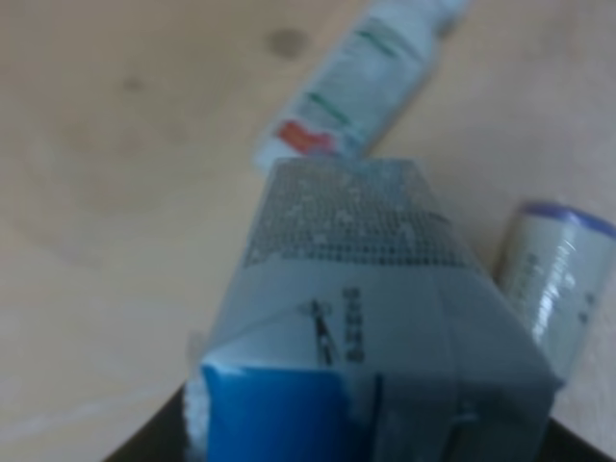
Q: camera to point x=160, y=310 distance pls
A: Roughly 33.5 centimeters.
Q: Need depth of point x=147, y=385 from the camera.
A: About 33.8 centimeters.
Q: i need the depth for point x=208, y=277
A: I'd estimate 34.1 centimeters.
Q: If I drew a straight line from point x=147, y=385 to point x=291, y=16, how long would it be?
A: Somewhere around 22.7 centimeters.
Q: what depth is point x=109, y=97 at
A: Point x=109, y=97 sits about 31.8 centimeters away.
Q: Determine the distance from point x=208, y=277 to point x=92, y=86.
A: ~12.2 centimeters
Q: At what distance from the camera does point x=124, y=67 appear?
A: 31.8 centimeters from the camera.
